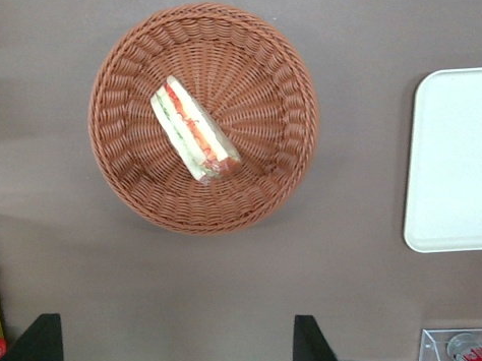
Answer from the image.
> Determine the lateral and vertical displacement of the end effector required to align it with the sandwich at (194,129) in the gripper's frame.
Left: 4 millimeters / up: 77 millimeters.
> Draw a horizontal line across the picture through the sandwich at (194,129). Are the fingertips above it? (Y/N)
N.
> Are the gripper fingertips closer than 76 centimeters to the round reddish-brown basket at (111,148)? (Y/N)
Y.
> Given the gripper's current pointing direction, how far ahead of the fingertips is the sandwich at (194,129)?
Approximately 314 millimeters.
